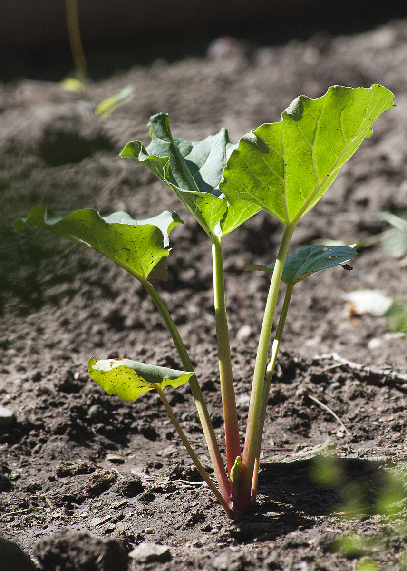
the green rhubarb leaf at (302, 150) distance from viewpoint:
55.1 cm
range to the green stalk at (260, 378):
56.4 cm
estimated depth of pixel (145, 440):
73.8 cm
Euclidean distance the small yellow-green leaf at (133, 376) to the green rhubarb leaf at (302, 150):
23.8 cm
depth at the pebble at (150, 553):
52.2 cm
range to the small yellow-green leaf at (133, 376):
54.9 cm
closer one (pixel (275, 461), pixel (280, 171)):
Pixel (280, 171)
